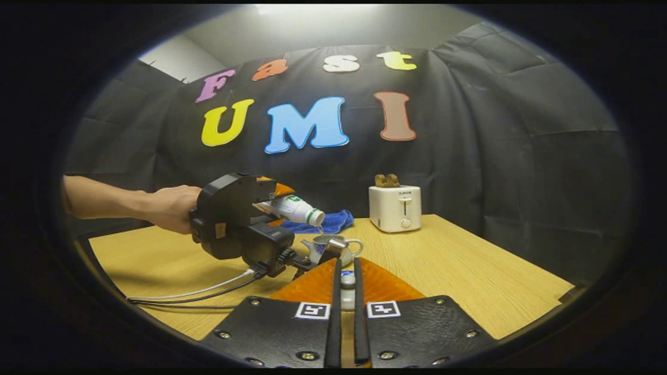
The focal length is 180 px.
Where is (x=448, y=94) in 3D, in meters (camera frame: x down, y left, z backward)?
(-0.583, -0.601, -0.654)

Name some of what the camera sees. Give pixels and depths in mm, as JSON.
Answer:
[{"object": "small teapot lid", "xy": [346, 286], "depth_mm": 98}, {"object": "wooden table", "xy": [465, 275], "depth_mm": 200}, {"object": "blue cloth", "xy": [329, 219], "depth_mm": 629}, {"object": "white toaster", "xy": [395, 207], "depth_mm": 502}]

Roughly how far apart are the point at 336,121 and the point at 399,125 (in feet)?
0.919

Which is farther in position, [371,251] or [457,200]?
[457,200]

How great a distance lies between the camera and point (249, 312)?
0.053m

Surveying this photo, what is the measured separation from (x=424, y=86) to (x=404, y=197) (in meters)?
0.713

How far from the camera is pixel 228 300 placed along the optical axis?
0.589 feet

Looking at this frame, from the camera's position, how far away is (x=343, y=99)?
0.731 metres

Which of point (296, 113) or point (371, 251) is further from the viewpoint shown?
point (296, 113)

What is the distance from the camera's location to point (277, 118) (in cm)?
76.2

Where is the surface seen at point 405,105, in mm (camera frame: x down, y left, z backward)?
(-441, -332, -700)

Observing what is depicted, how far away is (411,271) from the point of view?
26.9 cm

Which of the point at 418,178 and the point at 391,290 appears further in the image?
the point at 418,178

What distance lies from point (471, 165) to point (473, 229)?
1.146 ft

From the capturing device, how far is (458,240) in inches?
14.27

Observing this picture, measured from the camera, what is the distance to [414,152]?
28.01 inches

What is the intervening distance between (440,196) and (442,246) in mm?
418

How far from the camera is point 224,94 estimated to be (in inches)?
31.08
